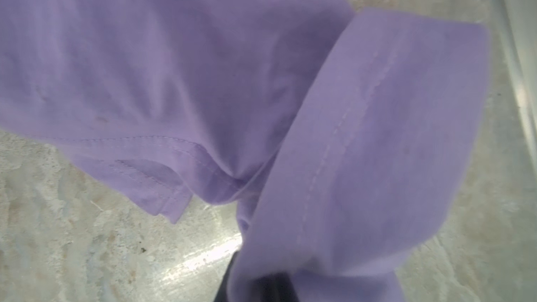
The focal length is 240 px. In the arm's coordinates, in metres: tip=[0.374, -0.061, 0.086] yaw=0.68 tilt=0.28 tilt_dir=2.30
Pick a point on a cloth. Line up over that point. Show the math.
Cloth: at (164, 45)
Where the gripper would land: (254, 186)
Offset right in the picture ≈ -0.038 m
Offset up in the picture ≈ 0.081 m
Picture right, in the arm's axes = (cos(yaw), sin(yaw)) = (cos(0.68), sin(0.68)) = (0.778, 0.629)
Picture up, in the arm's axes = (-sin(yaw), cos(yaw)) = (-0.629, 0.778)
Move = offset right × picture right + offset up × picture up = -0.038 × (0.778, 0.629) + 0.081 × (-0.629, 0.778) = (-0.081, 0.039) m
Goal = tip + move = (0.374, -0.061) + (-0.081, 0.039) = (0.293, -0.022) m
Distance to move = √((-0.081)² + 0.039²) = 0.090 m
Lined up before the move (within 0.02 m)? 0.090 ≥ 0.02, so no
